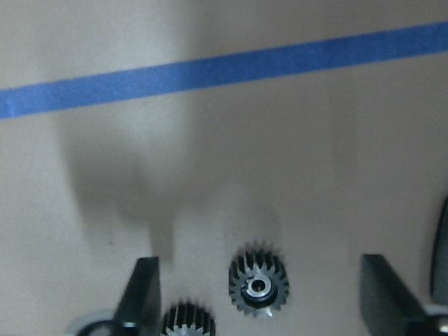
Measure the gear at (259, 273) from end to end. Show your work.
Real size ~ 2.3 cm
Edge pixels: (259, 250), (259, 315)
Size in the image = 315 - 250 = 65 px
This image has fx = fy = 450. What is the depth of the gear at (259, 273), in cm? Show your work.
Distance = focal length * real size / size in the image = 450 * 2.3 / 65 = 15.9 cm
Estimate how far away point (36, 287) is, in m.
0.170
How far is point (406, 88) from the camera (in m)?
0.158
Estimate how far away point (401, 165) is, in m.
0.163
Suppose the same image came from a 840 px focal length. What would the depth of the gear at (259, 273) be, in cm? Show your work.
Distance = focal length * real size / size in the image = 840 * 2.3 / 65 = 29.7 cm
